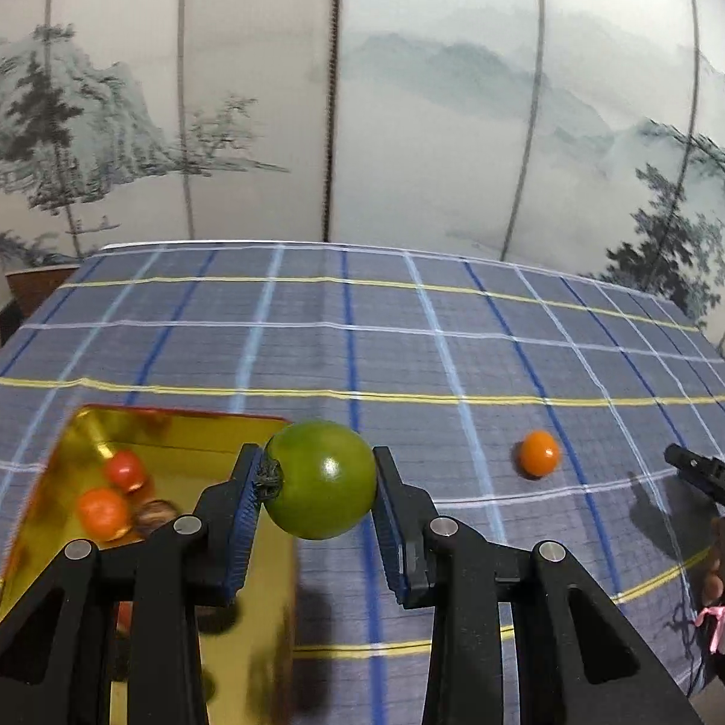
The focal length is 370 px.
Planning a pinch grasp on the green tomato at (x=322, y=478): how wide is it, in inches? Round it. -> 1
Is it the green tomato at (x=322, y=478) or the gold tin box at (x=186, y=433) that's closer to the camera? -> green tomato
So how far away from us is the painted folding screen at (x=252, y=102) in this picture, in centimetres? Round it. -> 79
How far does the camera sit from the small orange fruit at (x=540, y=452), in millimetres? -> 258
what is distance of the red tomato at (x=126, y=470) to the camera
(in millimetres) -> 238
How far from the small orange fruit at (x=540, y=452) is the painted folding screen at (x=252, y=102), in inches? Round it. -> 39
